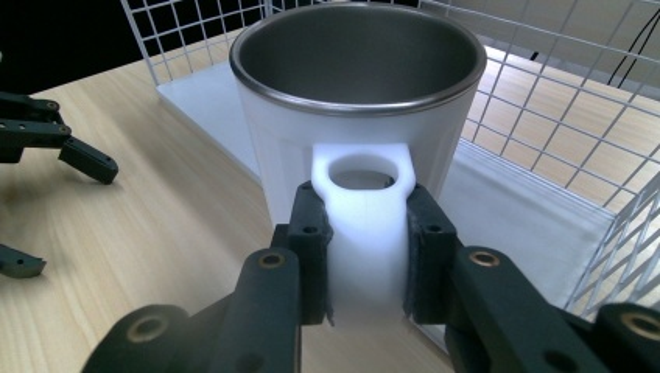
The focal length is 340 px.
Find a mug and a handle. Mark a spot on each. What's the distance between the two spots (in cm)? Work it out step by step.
Mug: pixel (358, 73), depth ≈ 19.0 cm
Handle: pixel (368, 246), depth ≈ 7.9 cm
Gap across the image ≈ 7.8 cm
Depth gap = 19.0 - 7.9 = 11.1 cm
Straight-line distance = sqrt(gap across the image^2 + depth gap^2) = sqrt(7.8^2 + 11.1^2) = 13.6 cm
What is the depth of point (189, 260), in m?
0.22
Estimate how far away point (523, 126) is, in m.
0.32
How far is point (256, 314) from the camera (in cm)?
5.5
